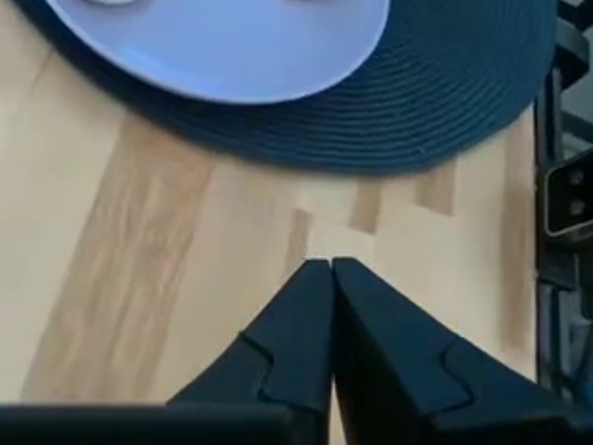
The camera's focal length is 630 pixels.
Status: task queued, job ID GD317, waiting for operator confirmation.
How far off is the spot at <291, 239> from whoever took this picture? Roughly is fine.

I'd estimate 302 millimetres.

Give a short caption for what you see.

Lavender plate on a dark blue placemat

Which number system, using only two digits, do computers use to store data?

Binary

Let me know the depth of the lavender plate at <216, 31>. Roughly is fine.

Roughly 315 millimetres from the viewpoint.

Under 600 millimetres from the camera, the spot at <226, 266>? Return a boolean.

True

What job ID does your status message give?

The job ID is GD317.

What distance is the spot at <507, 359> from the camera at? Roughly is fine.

Depth: 324 millimetres.

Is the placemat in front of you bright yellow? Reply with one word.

No

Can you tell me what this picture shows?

A lavender plate sits on a dark blue woven placemat on a light wooden tabletop, with my dark gripper fingers reaching in from the bottom.

